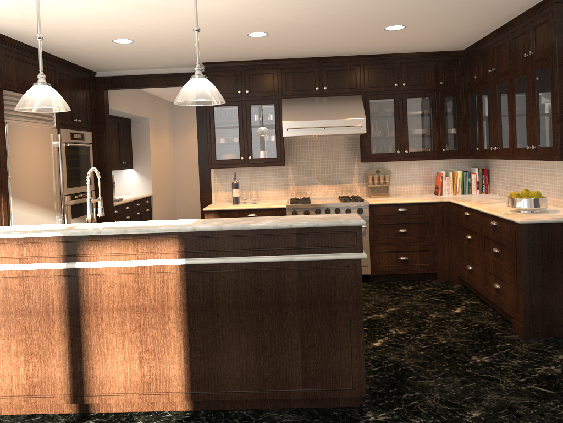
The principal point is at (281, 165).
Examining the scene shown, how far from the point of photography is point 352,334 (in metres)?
2.72

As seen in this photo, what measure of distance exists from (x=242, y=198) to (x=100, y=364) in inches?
124

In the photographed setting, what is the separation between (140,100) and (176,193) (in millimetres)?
2541

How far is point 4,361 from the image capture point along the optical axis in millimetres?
2799

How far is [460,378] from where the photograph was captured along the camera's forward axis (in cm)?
311

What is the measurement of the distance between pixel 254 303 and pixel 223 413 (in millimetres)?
675

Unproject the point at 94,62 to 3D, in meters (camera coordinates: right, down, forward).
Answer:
(-2.11, -1.16, 5.46)

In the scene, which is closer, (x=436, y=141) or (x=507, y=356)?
(x=507, y=356)

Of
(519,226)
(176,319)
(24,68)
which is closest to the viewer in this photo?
(176,319)

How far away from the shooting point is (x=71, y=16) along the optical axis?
12.2 ft

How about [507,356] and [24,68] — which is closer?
[507,356]

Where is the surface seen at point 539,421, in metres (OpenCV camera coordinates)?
(1.37, 1.36, 2.58)

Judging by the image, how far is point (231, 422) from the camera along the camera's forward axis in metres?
2.70

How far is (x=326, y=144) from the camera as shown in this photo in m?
6.00

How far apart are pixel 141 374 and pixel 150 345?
0.18 meters

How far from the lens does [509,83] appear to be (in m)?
4.47

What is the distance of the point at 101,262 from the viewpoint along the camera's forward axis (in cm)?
274

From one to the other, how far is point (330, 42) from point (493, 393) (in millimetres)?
3407

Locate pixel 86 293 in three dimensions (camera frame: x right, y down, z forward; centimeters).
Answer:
(-111, 73, 277)

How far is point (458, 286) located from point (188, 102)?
364 centimetres

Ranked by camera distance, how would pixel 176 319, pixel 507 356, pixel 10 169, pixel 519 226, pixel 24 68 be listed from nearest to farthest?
pixel 176 319 < pixel 507 356 < pixel 519 226 < pixel 10 169 < pixel 24 68

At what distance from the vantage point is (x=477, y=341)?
12.1ft

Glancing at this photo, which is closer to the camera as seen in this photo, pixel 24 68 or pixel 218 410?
pixel 218 410
